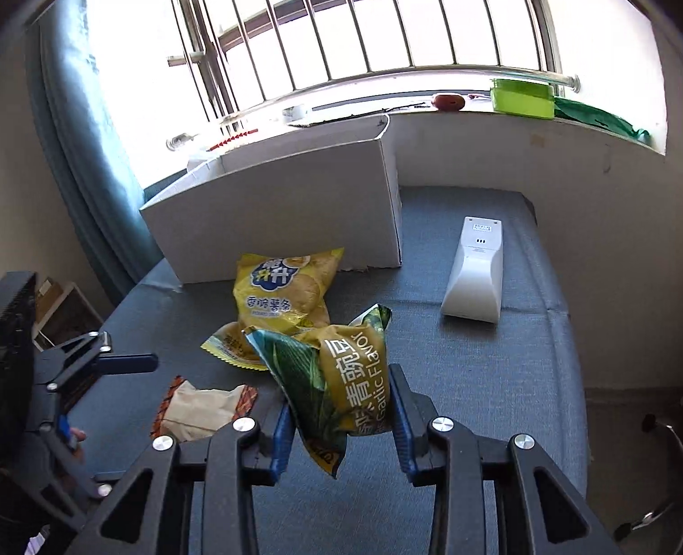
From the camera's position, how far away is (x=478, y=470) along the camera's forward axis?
51 millimetres

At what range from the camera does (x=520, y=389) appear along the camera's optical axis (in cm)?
13.5

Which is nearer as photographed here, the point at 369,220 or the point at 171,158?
the point at 369,220

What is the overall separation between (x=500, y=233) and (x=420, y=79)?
679 mm

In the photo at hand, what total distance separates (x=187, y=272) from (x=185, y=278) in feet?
0.054

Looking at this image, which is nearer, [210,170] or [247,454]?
[247,454]

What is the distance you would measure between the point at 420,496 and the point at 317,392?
0.089 metres

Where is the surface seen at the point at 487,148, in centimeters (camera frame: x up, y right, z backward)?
(19.1, 20.8, -33.0)

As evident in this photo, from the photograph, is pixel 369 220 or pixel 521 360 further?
pixel 369 220

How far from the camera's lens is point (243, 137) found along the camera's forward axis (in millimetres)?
694

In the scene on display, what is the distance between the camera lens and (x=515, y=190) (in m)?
0.349

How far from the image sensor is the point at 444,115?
32.5 cm

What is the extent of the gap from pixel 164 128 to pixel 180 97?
0.511ft

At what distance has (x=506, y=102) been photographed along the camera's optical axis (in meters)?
0.277

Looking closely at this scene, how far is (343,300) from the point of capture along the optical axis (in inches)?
9.32

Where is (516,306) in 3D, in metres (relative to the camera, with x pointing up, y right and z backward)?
(-0.020, 0.137, -0.186)

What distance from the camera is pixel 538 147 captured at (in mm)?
292

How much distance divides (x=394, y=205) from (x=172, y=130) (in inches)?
35.72

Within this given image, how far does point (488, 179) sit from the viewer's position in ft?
1.174

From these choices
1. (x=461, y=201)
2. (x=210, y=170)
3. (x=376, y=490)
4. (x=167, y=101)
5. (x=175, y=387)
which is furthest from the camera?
(x=167, y=101)

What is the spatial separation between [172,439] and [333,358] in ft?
0.194

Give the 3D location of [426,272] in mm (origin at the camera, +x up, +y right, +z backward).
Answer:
(5, 76, -241)

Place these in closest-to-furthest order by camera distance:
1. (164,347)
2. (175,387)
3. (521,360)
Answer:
1. (521,360)
2. (175,387)
3. (164,347)
